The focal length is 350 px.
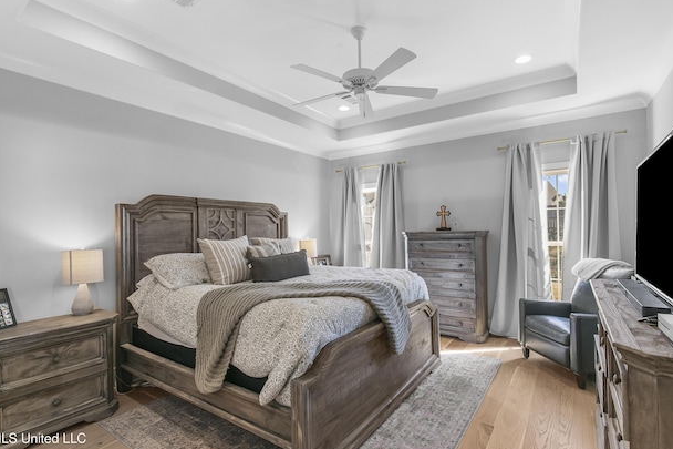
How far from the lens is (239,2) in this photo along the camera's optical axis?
7.92 ft

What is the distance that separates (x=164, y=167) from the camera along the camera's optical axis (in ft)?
11.7

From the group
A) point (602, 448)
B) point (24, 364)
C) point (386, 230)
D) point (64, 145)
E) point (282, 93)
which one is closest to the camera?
point (602, 448)

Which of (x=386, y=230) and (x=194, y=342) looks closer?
(x=194, y=342)

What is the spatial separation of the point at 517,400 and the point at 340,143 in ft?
12.6

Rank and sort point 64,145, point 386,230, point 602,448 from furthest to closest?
point 386,230 > point 64,145 > point 602,448

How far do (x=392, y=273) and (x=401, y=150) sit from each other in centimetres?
240

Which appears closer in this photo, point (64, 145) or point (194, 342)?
point (194, 342)

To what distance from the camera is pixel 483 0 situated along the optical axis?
2385 mm

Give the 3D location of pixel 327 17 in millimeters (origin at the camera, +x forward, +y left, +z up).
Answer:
(2586, 68, 1550)

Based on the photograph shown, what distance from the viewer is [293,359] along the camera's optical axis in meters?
1.82

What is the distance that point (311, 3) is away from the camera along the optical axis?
2.43 m

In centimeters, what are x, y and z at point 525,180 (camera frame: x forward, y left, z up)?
(408, -226, 53)

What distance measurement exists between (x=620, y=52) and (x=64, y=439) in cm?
480

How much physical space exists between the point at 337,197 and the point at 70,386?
413 cm

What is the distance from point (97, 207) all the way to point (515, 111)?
14.1 ft

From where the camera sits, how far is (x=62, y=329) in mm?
2450

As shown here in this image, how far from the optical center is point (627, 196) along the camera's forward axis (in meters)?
3.56

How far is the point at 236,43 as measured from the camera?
115 inches

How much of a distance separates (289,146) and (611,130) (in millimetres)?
3915

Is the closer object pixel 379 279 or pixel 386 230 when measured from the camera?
pixel 379 279

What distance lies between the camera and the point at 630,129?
355cm

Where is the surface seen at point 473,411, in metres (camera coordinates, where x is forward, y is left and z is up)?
(2.55, -1.01, -1.38)
